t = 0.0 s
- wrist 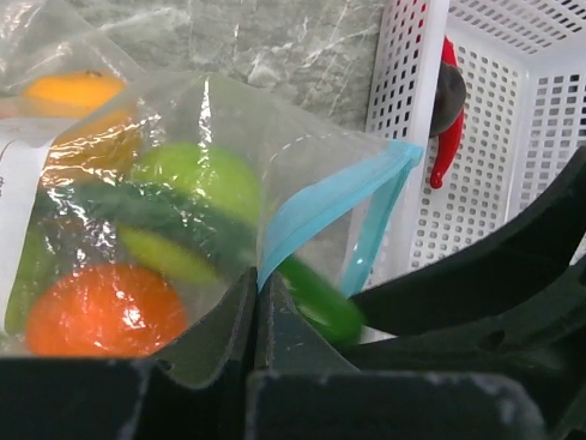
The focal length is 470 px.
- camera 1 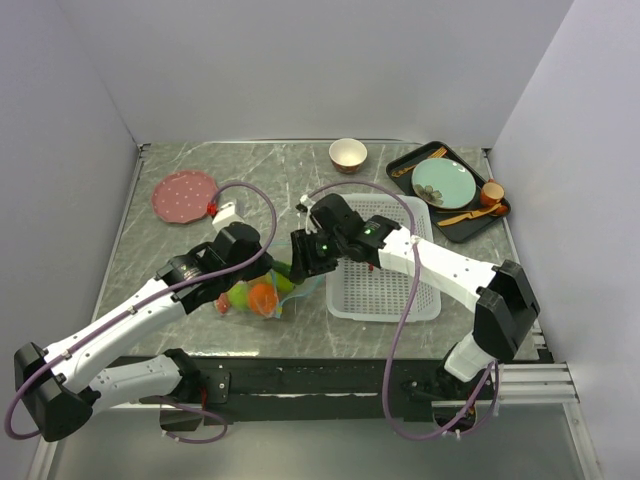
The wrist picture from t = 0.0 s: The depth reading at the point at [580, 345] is 12.0 centimeters.
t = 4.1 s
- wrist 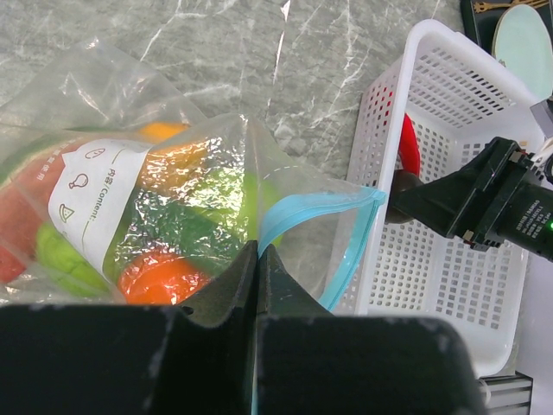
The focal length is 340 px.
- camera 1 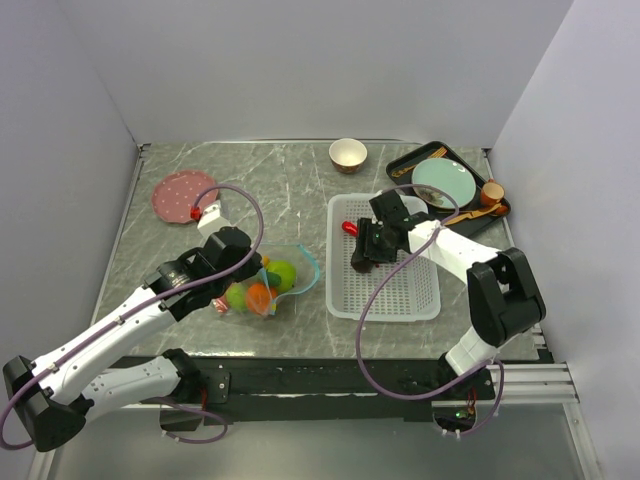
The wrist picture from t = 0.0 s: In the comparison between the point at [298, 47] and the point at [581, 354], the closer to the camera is the point at [581, 354].
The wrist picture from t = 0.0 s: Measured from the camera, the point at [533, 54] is 44.9 centimeters away.
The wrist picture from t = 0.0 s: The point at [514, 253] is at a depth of 17.6 centimeters.
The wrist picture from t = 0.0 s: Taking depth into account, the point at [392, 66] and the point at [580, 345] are 26.4 centimeters apart.
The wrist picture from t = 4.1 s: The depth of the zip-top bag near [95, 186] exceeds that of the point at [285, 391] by 17.6 centimeters.
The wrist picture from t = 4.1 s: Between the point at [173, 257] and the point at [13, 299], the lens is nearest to the point at [173, 257].
